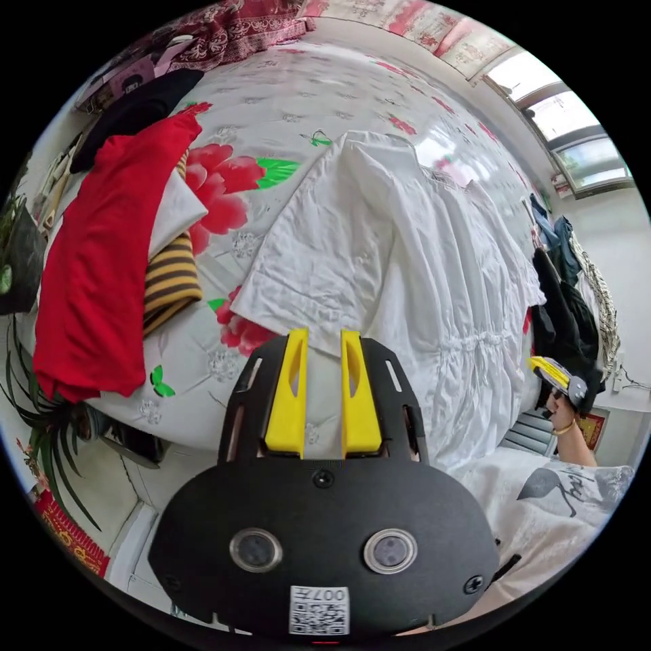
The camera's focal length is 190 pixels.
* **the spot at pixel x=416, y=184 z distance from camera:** 0.266 m
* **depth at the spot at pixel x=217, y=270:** 0.189 m
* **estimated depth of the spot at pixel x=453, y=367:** 0.266 m
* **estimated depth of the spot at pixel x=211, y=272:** 0.187 m
